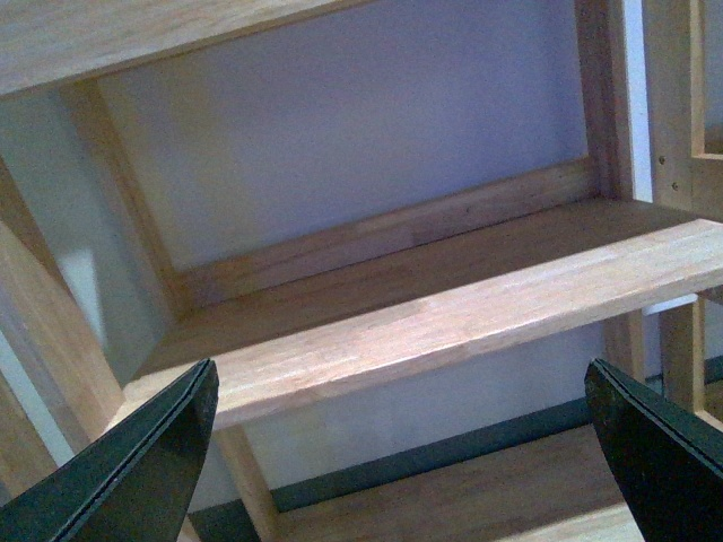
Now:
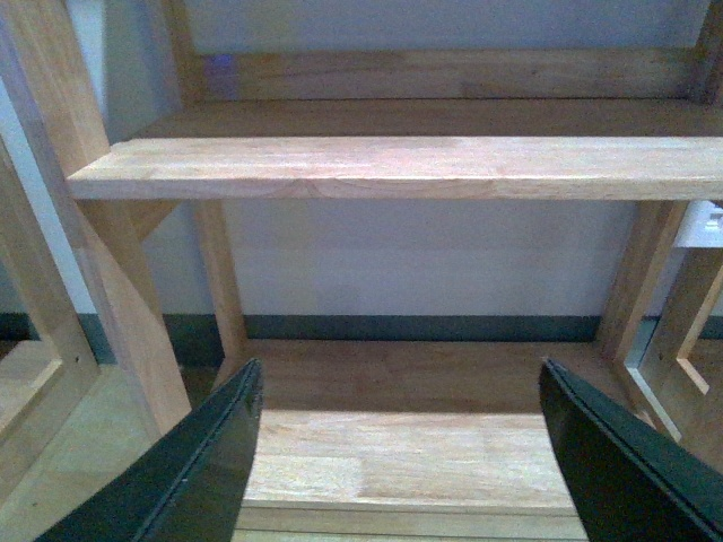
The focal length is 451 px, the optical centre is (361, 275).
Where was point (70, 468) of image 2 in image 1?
out of view
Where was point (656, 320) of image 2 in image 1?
[660, 378]
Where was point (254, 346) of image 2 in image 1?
[287, 519]
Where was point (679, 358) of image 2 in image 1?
[697, 411]
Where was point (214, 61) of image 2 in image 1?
[194, 276]
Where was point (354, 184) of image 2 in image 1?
[347, 381]
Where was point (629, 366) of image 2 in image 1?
hidden
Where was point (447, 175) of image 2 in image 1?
[424, 351]
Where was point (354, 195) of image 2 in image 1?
[349, 390]
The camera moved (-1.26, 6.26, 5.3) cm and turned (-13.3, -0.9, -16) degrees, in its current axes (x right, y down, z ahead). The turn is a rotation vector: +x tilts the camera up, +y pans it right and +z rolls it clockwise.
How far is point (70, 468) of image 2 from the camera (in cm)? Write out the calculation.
Match in image 1: out of view, so can't triangulate
Estimated depth: about 67.8 cm
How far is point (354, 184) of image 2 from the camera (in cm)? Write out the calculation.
Match in image 1: (347, 381)
Lens distortion: small
With the camera's turn undone = (347, 381) rotated by (13.3, 0.9, 16) degrees = (341, 269)
Shift in y = 269 - 184 = 85 px
Pixels from centre = 269 - 275 = -6 px
Depth = (focal length * move down - pixels from centre * move ahead) / shift = (451 * 6.26 - (-6) * 5.3) / 85 = (2823.26 - (-31.8)) / 85 = 2855.06 / 85 = 33.6 cm
